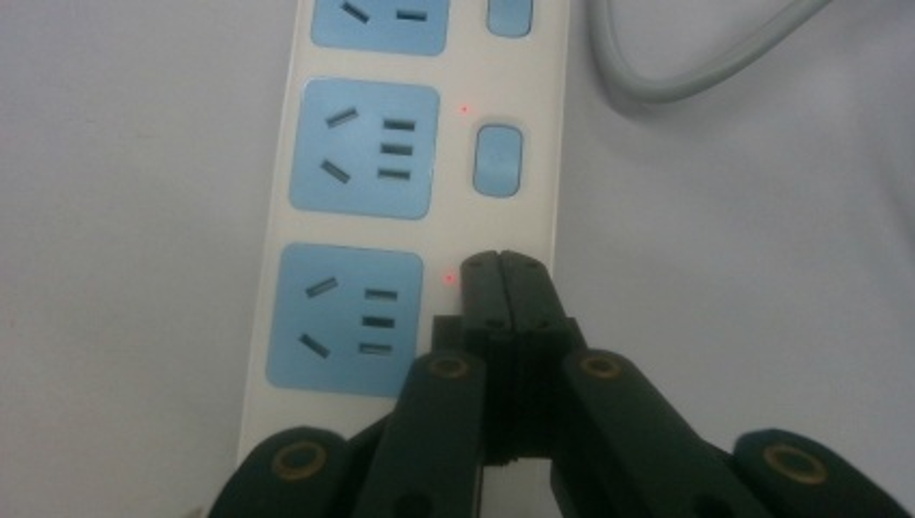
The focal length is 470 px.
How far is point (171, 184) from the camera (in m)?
0.143
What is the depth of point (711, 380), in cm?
14.0
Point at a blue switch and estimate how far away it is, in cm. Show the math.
Pixel: (499, 141)
Endpoints: (498, 126), (498, 195)
Apparent span = 195 - 126 = 69 px
Actual span ≈ 1.8 cm
Distance = focal length × actual span / apparent span = 470 × 1.8 / 69 = 12.3 cm
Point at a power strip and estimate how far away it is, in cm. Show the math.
Pixel: (421, 147)
Endpoints: (271, 212), (552, 246)
Apparent span = √((552 - 271)² + (246 - 212)²) = 283 px
Actual span ≈ 6.9 cm
Distance = focal length × actual span / apparent span = 470 × 6.9 / 283 = 11.5 cm
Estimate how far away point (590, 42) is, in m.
0.150
